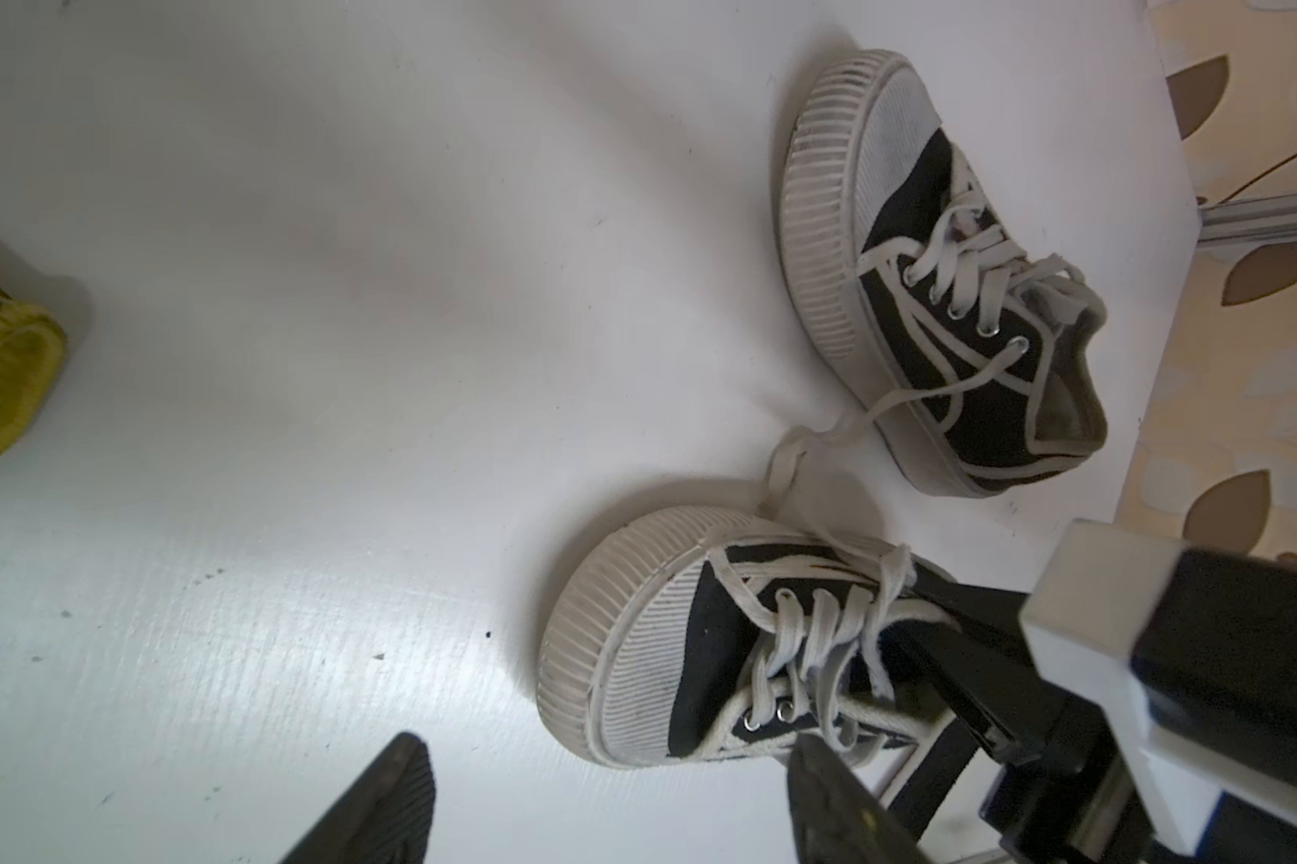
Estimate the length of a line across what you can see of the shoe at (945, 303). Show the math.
Physical size ≈ 20.5 cm
Endpoints: (914, 71), (971, 496)
Size in pixels = √((971 − 914)² + (496 − 71)²) = 429 px
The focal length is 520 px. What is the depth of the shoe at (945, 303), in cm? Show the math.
Depth = focal length × physical size ÷ size in pixels = 520 × 20.5 ÷ 429 = 24.8 cm
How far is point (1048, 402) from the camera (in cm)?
27.0
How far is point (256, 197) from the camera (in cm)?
13.6
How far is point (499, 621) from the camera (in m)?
0.20
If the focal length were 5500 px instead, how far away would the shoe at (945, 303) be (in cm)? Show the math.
Depth = focal length × physical size ÷ size in pixels = 5500 × 20.5 ÷ 429 = 262.8 cm
